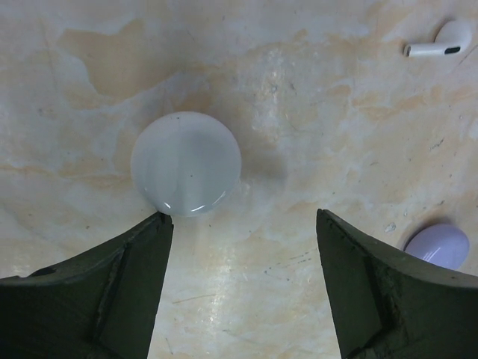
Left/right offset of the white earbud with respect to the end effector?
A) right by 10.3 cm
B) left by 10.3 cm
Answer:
A) right by 10.3 cm
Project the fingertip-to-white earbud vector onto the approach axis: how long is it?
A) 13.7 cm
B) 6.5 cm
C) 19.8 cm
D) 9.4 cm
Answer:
B) 6.5 cm
